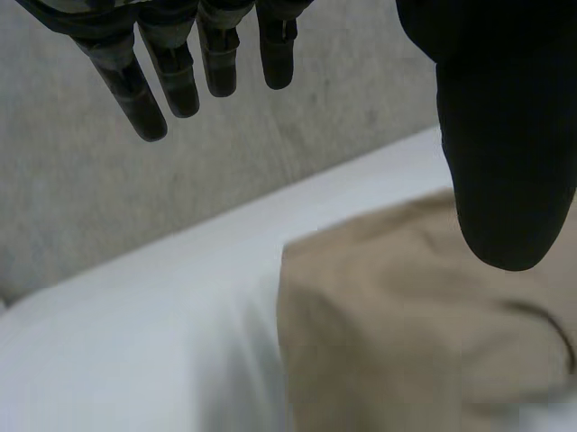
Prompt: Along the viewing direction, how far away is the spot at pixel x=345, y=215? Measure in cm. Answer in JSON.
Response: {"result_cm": 49.1}

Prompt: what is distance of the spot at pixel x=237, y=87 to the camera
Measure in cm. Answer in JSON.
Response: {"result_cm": 65.7}

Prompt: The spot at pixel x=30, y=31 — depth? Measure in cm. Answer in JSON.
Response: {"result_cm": 54.3}

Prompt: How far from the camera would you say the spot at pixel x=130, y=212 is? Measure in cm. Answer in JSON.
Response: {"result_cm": 65.3}

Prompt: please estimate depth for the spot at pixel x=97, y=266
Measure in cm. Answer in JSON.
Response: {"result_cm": 65.5}

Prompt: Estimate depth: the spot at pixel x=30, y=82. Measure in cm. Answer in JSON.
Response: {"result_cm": 55.9}

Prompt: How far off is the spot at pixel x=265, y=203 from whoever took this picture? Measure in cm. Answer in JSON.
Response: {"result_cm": 67.4}

